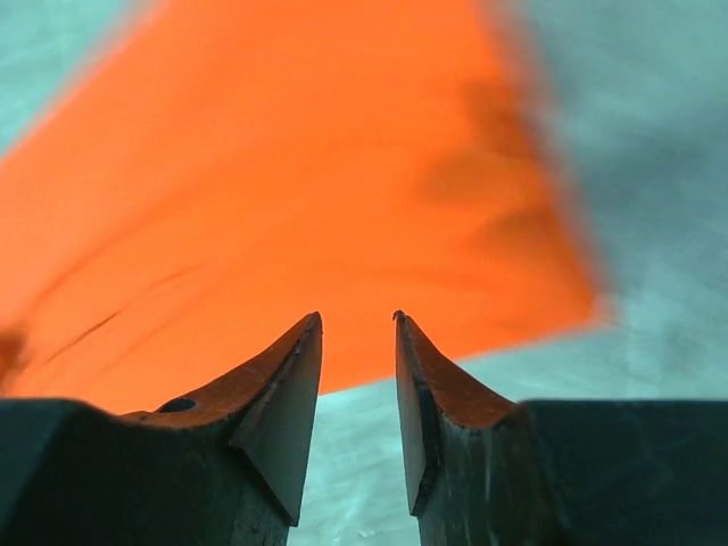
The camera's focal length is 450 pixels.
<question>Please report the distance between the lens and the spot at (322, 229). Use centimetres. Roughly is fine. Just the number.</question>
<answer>22</answer>
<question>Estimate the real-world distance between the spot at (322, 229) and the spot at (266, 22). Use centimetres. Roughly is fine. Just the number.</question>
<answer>10</answer>
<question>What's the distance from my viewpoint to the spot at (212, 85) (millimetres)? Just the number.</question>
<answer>217</answer>
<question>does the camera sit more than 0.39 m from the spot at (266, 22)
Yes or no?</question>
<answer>No.</answer>
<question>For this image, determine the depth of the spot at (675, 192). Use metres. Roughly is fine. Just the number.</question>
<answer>0.16</answer>
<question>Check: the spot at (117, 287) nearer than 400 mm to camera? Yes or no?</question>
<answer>Yes.</answer>
